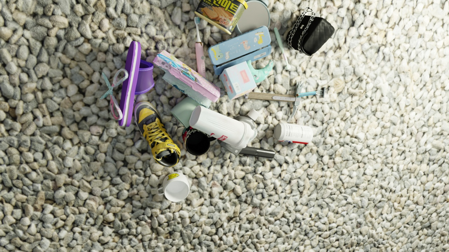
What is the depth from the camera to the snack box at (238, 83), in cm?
106.2
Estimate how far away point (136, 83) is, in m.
0.962
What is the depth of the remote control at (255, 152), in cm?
122.8
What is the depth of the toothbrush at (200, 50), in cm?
105.1
